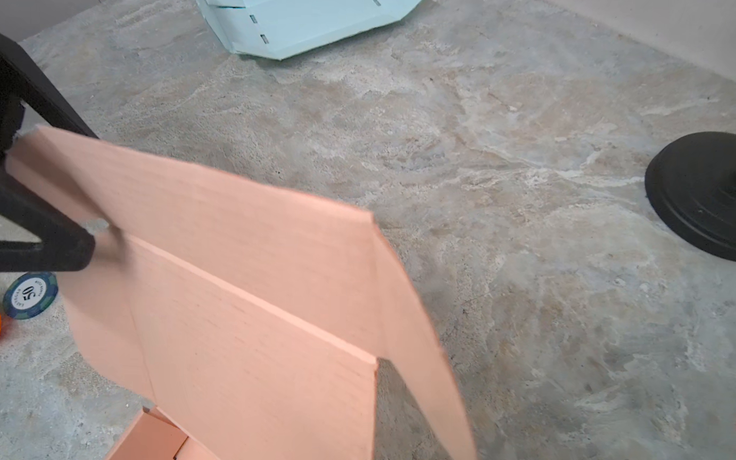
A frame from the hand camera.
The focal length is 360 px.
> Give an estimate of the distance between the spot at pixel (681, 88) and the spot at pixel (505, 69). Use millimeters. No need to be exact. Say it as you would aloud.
One hundred sixty-six millimetres.
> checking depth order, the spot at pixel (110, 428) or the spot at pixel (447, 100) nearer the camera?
The spot at pixel (110, 428).
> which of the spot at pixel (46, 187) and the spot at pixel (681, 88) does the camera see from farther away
The spot at pixel (681, 88).
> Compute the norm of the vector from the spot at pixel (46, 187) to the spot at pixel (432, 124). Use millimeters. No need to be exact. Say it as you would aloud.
Three hundred one millimetres.
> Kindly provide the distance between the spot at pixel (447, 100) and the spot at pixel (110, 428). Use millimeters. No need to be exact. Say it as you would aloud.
Three hundred eighty-four millimetres.
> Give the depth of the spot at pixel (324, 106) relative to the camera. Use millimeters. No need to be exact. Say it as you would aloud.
Three hundred eighty-six millimetres.
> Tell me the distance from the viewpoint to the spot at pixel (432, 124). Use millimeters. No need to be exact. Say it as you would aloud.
Three hundred sixty-five millimetres.
